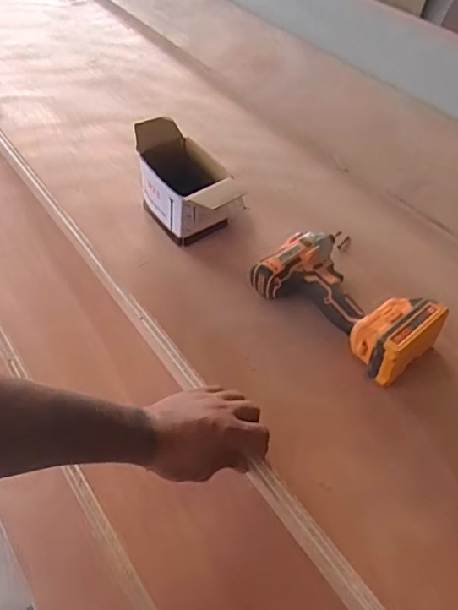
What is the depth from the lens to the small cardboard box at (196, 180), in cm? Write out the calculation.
Edge pixels: (134, 124), (223, 225)
Actual size across the view ≈ 21.4 cm
Size in pixels = √((223 − 134)² + (225 − 124)²) = 135 px
Focal length ≈ 540 px
Distance from the camera = focal length × actual size / size in pixels = 540 × 21.4 / 135 = 85.6 cm
